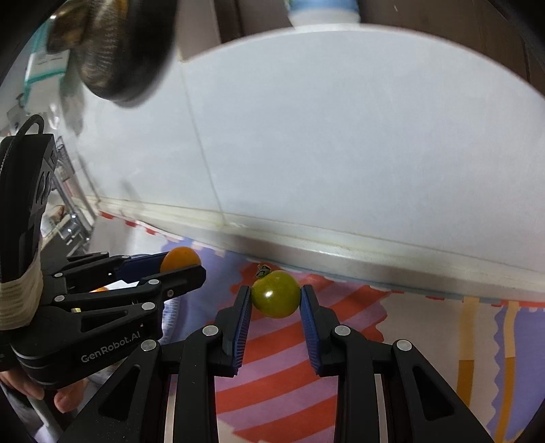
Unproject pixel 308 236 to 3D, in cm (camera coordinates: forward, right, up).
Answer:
(22.4, 3.6, -0.2)

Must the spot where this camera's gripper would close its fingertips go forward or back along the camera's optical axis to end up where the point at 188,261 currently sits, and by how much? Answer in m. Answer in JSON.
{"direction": "forward", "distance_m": 0.024}

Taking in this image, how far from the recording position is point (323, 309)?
3.71 inches

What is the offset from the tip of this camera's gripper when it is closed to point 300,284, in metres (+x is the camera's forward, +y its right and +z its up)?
(0.100, 0.027, -0.019)

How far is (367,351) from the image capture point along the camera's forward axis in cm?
6.4

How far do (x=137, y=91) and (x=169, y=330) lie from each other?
0.280m

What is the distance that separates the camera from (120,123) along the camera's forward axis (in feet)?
0.718

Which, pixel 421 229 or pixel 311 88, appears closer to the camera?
pixel 311 88

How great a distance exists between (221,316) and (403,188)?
0.161 meters

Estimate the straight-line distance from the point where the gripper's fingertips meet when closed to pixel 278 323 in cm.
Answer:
9.2

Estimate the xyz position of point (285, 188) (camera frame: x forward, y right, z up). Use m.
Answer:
(0.198, 0.010, 0.044)

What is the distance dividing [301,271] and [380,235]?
0.098 meters

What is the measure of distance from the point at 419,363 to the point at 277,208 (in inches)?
7.47

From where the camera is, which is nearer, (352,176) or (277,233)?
(352,176)

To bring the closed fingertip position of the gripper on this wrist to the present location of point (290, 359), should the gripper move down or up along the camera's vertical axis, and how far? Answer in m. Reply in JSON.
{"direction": "down", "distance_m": 0.081}

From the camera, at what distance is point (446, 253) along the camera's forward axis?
0.162m

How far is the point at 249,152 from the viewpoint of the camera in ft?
0.608

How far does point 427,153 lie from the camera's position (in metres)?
0.118

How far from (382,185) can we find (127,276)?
215 mm

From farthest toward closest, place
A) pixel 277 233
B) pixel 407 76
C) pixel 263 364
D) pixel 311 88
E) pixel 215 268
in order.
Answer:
pixel 215 268 > pixel 277 233 > pixel 263 364 > pixel 311 88 > pixel 407 76

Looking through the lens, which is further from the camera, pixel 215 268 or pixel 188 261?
pixel 215 268

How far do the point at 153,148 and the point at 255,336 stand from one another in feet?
0.861

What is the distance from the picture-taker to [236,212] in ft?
0.814

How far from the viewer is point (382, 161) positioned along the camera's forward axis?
0.141 meters

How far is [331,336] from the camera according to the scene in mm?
76

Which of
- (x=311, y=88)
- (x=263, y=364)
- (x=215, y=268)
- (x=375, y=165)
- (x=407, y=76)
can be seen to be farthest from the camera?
(x=215, y=268)

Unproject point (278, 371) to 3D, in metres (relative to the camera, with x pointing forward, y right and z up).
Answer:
(0.165, 0.003, -0.127)
